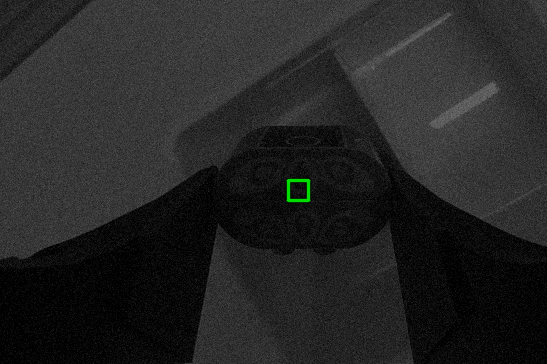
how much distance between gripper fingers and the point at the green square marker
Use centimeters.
2.7 centimeters
